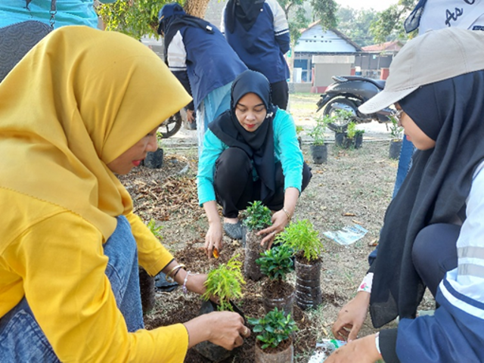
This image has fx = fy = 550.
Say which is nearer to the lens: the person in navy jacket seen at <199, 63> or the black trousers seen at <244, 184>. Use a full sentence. Depth-wise, of the person in navy jacket seen at <199, 63> and the black trousers seen at <244, 184>, the nearer is the black trousers.
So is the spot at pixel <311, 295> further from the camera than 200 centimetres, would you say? Yes
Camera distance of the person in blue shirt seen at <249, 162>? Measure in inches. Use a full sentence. Looking through the camera, the person in blue shirt seen at <249, 162> is about 112.1 inches away.
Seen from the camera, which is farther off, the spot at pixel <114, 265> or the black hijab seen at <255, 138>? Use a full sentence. Between the black hijab seen at <255, 138> and the spot at pixel <114, 265>, the one that lies farther from the camera is the black hijab seen at <255, 138>.
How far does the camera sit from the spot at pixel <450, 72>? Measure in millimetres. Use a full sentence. In camera coordinates, the spot at pixel <450, 72> has a depth of 1787 millimetres.
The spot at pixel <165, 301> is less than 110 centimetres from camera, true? No
